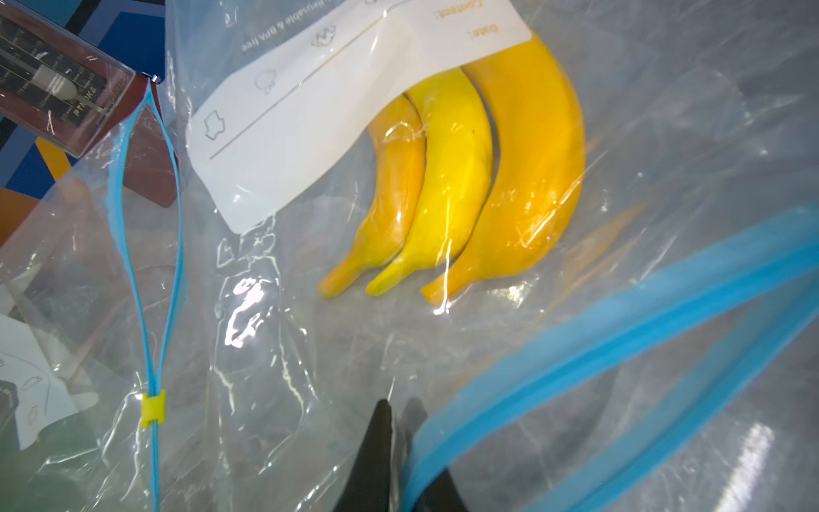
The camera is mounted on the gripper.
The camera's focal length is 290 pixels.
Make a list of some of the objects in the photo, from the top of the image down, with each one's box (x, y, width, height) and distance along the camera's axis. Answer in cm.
- yellow banana: [422, 35, 163, 270]; 13.2 cm
- yellow banana: [366, 68, 126, 228]; 14.7 cm
- yellow banana: [319, 95, 106, 202]; 15.1 cm

